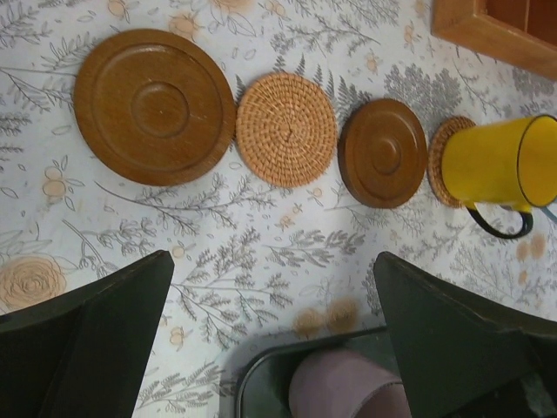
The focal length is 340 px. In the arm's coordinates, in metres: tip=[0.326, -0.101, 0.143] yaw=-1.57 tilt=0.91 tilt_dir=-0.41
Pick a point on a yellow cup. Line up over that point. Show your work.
Yellow cup: pixel (501, 163)
Where the gripper would land: (196, 227)
Gap right in the image ≈ 0.261 m
Gap up in the image ≈ 0.056 m
Image right, in the arm's axes = (cos(yaw), sin(yaw)) = (cos(-1.57), sin(-1.57)) = (0.001, -1.000)
Image up, in the arm's axes = (-sin(yaw), cos(yaw)) = (1.000, 0.001)
Move = gap right × image right + gap up × image up = 0.261 × (0.001, -1.000) + 0.056 × (1.000, 0.001) = (0.056, -0.261) m
New position = tip + move = (0.326, -0.101) + (0.056, -0.261) = (0.382, -0.362) m
Length of the move = √(0.056² + (-0.261)²) = 0.267 m
Lined up before moving (within 0.02 m)? 0.267 ≥ 0.02, so no
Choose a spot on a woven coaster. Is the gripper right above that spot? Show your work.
Woven coaster: pixel (285, 122)
Where the gripper would land: (196, 227)
Gap right in the image ≈ 0.073 m
Gap up in the image ≈ 0.087 m
Image right, in the arm's axes = (cos(yaw), sin(yaw)) = (cos(-1.57), sin(-1.57)) = (0.001, -1.000)
Image up, in the arm's axes = (-sin(yaw), cos(yaw)) = (1.000, 0.001)
Move = gap right × image right + gap up × image up = 0.073 × (0.001, -1.000) + 0.087 × (1.000, 0.001) = (0.087, -0.073) m
New position = tip + move = (0.326, -0.101) + (0.087, -0.073) = (0.413, -0.174) m
Length of the move = √(0.087² + (-0.073)²) = 0.114 m
Lined up (within 0.02 m)? 0.114 ≥ 0.02, so no
